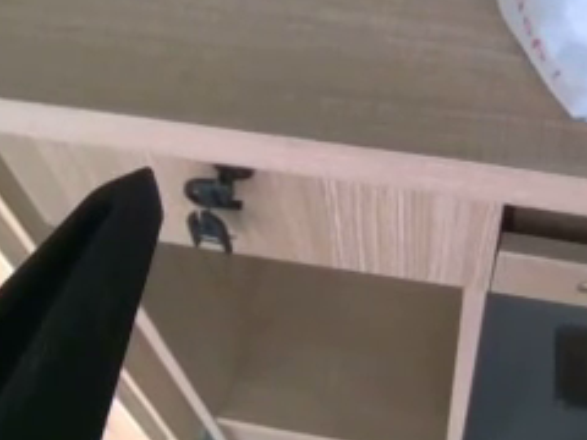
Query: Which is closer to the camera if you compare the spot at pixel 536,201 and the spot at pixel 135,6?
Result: the spot at pixel 536,201
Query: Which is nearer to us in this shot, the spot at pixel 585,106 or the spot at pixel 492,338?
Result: the spot at pixel 585,106
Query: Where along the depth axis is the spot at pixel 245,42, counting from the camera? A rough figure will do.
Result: 42 cm
